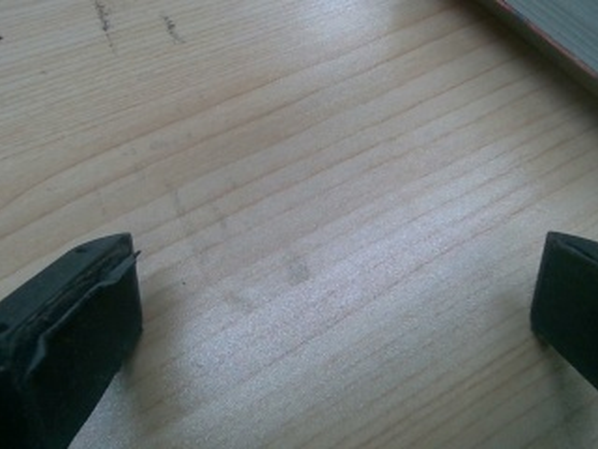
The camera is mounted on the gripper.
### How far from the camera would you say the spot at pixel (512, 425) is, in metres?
The camera is 0.089 m from the spot at pixel (512, 425).

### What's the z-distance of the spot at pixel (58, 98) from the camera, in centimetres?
That's 12.8 cm.

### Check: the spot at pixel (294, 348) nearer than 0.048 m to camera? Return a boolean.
False

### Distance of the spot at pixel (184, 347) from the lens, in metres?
About 0.095 m from the camera.

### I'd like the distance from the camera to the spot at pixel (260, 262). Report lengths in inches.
I'd estimate 4.1 in.

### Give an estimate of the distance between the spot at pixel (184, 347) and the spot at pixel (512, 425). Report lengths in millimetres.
Estimated: 76 mm.

